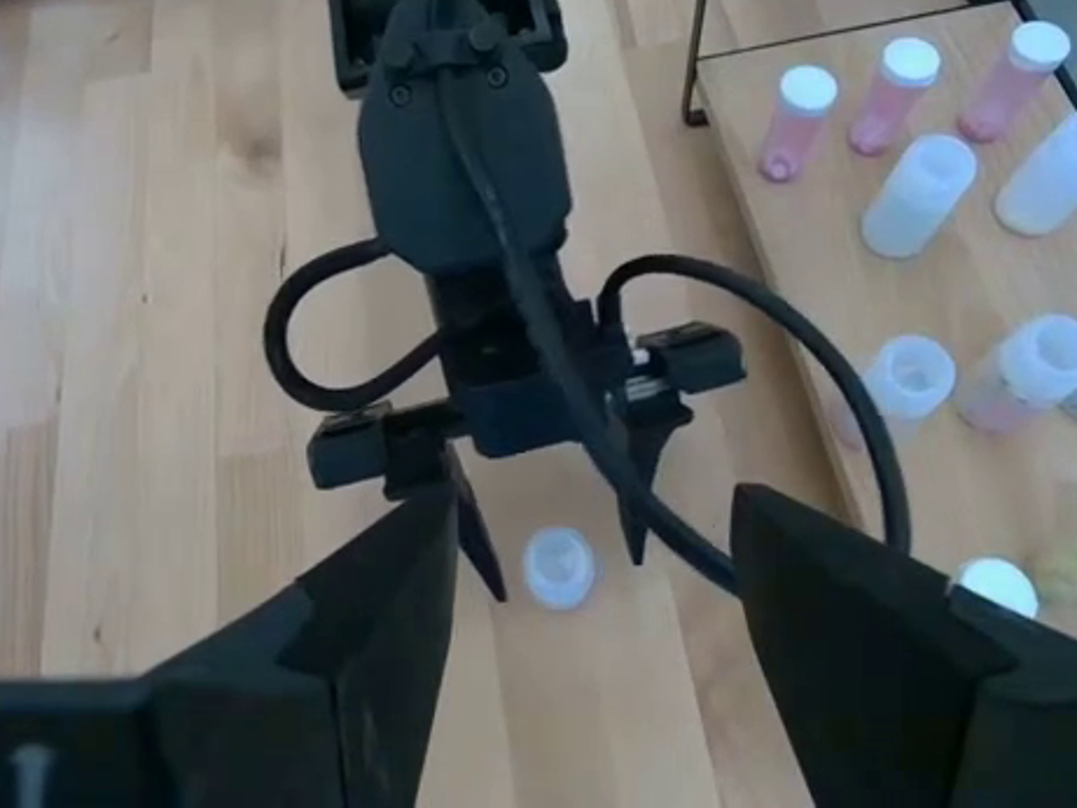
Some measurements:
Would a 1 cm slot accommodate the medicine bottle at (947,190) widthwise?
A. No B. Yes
A.

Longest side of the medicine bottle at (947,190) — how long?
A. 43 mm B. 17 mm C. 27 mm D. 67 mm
D.

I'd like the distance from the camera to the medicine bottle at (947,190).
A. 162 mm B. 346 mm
B.

